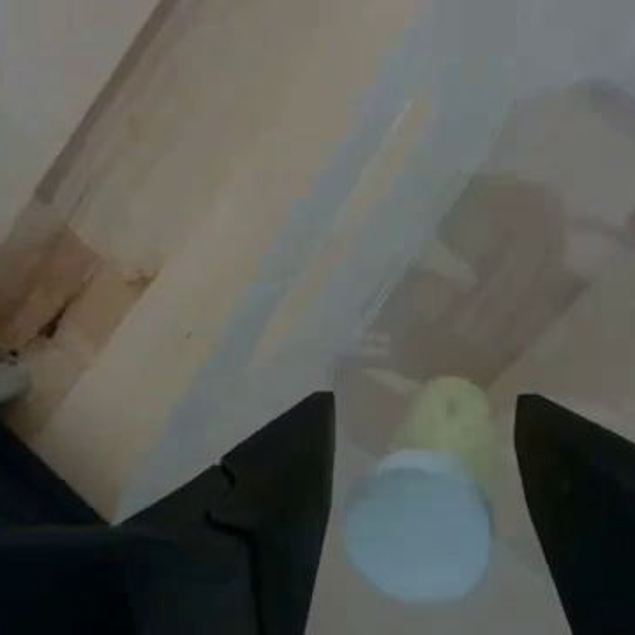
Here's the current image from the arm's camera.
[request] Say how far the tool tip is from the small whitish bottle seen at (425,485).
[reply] 0.7 inches
